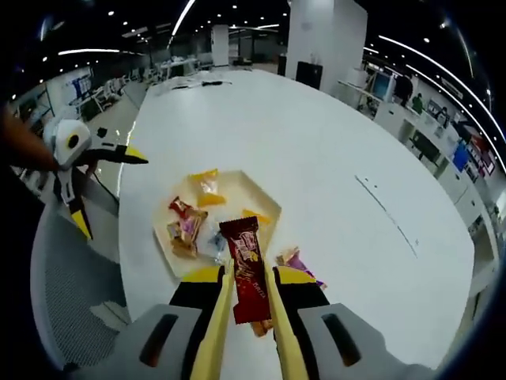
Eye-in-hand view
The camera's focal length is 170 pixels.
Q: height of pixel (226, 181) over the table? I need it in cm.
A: 2.0 cm
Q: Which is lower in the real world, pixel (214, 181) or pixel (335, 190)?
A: pixel (335, 190)
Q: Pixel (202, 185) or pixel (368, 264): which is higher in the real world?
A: pixel (202, 185)
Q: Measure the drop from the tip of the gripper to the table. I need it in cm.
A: 12.7 cm
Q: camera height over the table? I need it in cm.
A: 26.0 cm
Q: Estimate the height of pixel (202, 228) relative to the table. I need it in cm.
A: 1.7 cm
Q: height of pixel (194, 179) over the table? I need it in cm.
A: 3.2 cm
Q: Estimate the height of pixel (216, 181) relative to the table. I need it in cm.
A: 2.6 cm
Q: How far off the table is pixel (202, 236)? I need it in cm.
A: 1.8 cm
